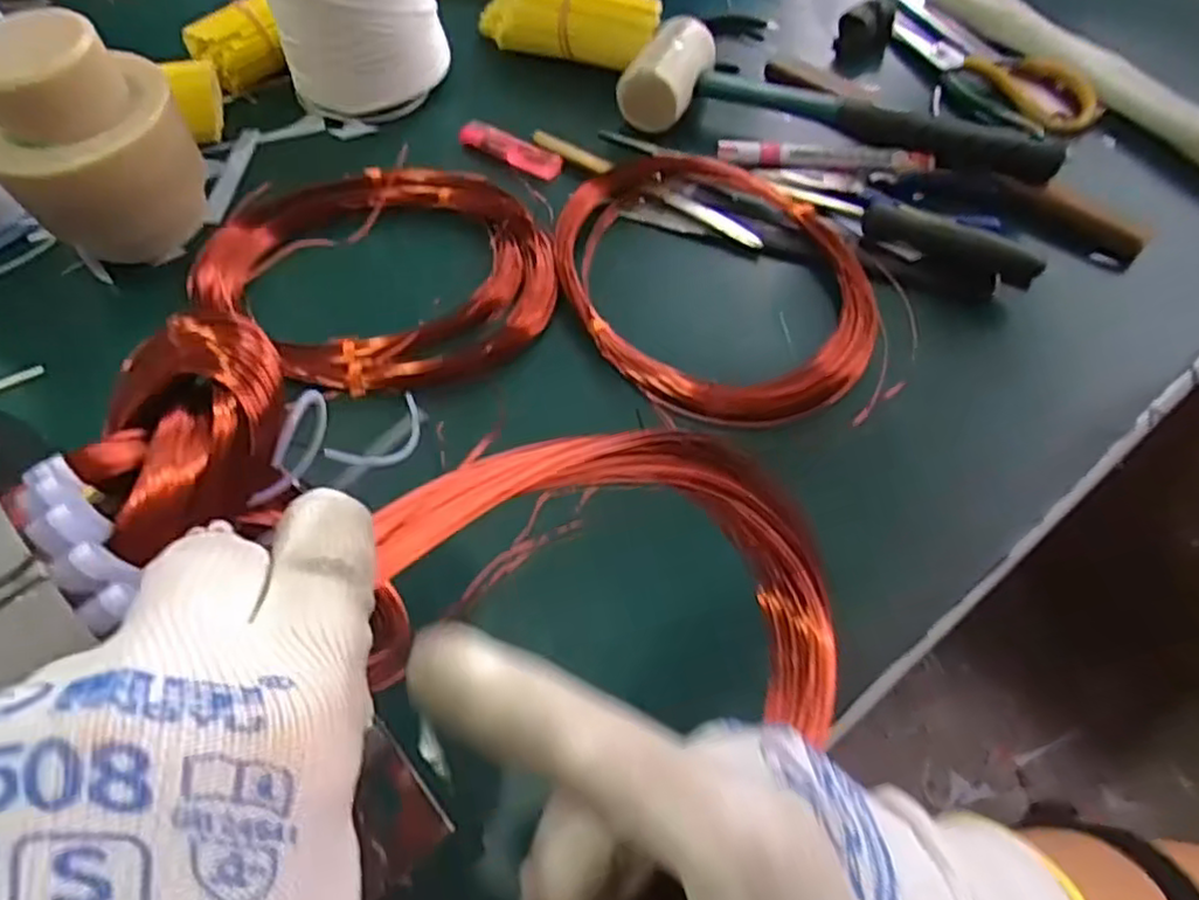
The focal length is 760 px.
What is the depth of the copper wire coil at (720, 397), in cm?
45.8
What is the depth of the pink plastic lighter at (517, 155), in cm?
53.7
